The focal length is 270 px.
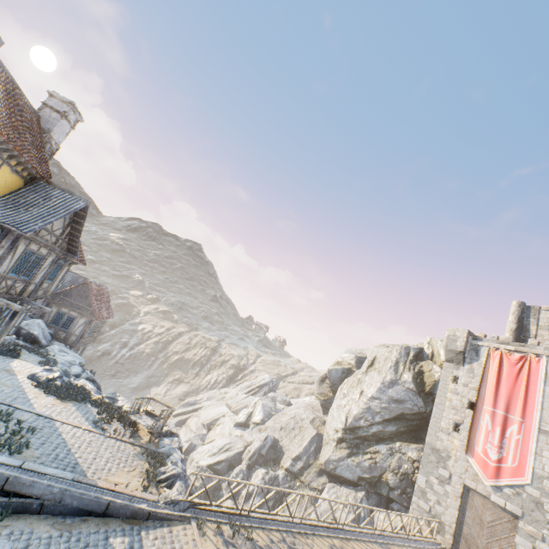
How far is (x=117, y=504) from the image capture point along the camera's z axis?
942 centimetres

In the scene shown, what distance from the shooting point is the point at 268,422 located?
3572 cm

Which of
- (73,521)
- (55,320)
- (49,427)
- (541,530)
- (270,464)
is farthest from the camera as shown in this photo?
(270,464)

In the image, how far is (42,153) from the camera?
47.0 ft

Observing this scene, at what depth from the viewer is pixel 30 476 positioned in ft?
29.3

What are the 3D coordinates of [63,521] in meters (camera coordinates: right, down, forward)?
(-6.70, 7.85, 8.70)

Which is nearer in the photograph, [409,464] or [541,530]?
[541,530]

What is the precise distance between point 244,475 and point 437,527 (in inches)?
700

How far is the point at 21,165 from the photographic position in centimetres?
1242

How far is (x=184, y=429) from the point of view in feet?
129

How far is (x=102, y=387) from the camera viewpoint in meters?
41.7

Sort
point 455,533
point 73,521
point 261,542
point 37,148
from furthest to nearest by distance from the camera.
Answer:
point 455,533 > point 37,148 > point 261,542 > point 73,521

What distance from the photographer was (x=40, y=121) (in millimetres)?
15055

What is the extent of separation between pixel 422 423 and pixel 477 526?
7465 mm

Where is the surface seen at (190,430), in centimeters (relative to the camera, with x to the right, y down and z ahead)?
(-1194, 2200, 3878)

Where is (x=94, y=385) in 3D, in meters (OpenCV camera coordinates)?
(-12.58, 7.78, 19.22)

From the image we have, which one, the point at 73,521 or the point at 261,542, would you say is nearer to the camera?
the point at 73,521

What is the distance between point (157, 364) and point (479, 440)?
49.9 metres

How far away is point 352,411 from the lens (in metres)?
27.3

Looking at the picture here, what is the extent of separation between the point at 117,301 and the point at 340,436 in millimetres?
59079

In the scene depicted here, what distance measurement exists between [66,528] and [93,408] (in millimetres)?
7894

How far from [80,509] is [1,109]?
49.6 ft

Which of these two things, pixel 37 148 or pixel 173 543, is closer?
pixel 173 543
